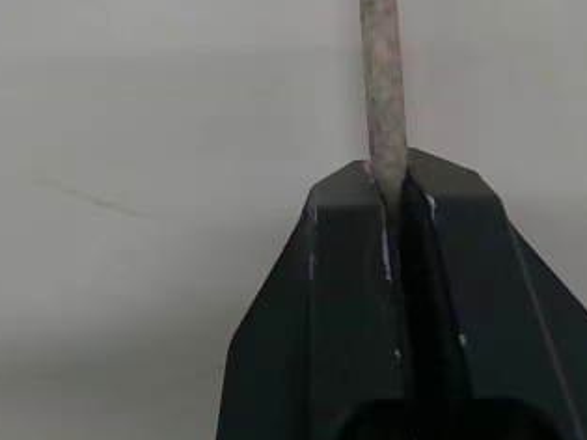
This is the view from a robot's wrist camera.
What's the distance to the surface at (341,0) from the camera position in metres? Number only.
0.106
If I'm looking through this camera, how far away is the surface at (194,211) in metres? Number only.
0.103
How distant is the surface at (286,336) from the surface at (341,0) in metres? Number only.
0.057
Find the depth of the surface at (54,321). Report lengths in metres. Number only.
0.101
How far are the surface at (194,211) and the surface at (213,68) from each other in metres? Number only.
0.021
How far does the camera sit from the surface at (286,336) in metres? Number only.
0.070
